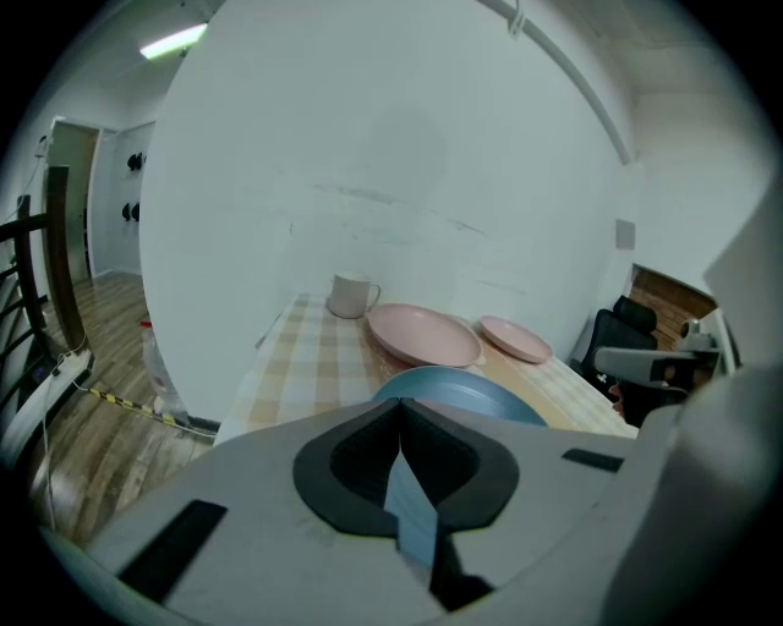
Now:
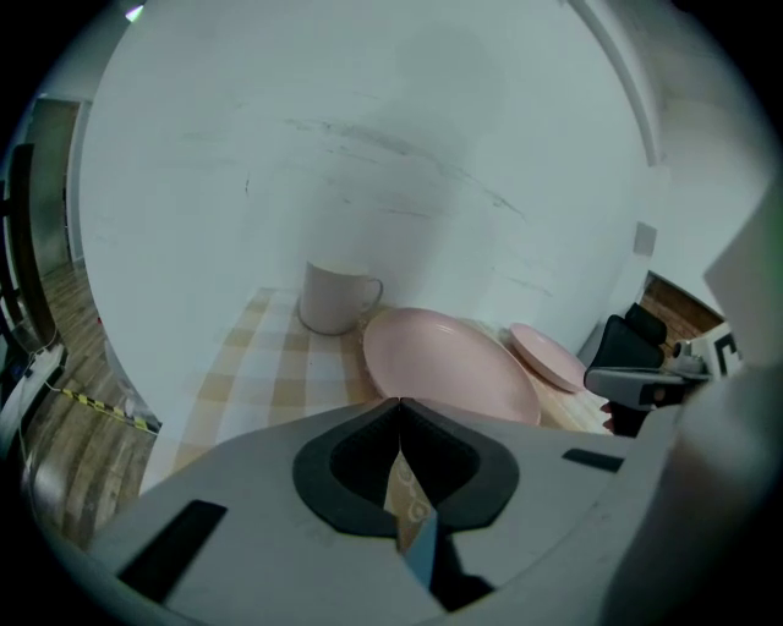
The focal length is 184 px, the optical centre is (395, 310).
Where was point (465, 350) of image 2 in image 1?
[439, 330]
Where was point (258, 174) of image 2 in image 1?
[298, 220]
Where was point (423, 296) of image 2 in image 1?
[408, 295]
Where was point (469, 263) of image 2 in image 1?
[442, 272]
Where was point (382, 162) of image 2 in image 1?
[376, 210]
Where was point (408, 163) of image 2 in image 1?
[392, 209]
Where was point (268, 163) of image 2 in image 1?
[304, 213]
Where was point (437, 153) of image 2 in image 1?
[411, 199]
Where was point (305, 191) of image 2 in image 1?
[329, 231]
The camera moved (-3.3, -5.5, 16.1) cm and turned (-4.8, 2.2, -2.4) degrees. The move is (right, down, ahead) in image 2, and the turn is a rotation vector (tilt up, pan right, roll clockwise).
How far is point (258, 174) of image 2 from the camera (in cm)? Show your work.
Same point in image 1: (298, 220)
Lens distortion: too large to triangulate
Depth ≈ 20.3 cm
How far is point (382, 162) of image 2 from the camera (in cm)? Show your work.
Same point in image 1: (376, 210)
Lens distortion: too large to triangulate
Depth ≈ 24.7 cm
